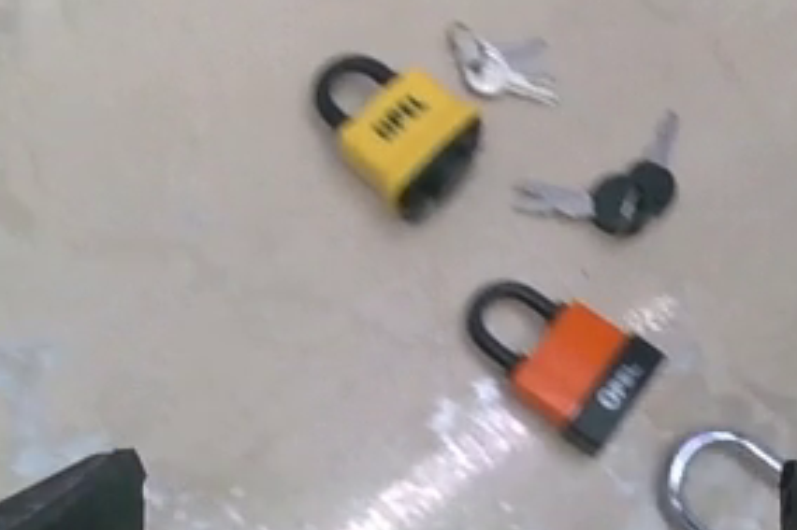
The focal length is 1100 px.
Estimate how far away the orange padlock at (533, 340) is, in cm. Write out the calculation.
Actual size: about 7.2 cm
Edge pixels: (472, 299), (630, 406)
Size in pixels = sqrt((630 - 472)^2 + (406 - 299)^2) = 191 px
Depth = focal length * actual size / size in pixels = 1100 * 7.2 / 191 = 41.5 cm
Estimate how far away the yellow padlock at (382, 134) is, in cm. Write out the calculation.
Actual size: about 4.5 cm
Edge pixels: (351, 166), (434, 82)
Size in pixels = sqrt((434 - 351)^2 + (166 - 82)^2) = 118 px
Depth = focal length * actual size / size in pixels = 1100 * 4.5 / 118 = 41.9 cm
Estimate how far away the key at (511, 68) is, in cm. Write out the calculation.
Actual size: about 4.2 cm
Edge pixels: (453, 56), (549, 76)
Size in pixels = sqrt((549 - 453)^2 + (76 - 56)^2) = 98 px
Depth = focal length * actual size / size in pixels = 1100 * 4.2 / 98 = 47.1 cm
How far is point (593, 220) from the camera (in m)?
0.44
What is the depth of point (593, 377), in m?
0.40
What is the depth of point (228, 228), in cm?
41.2
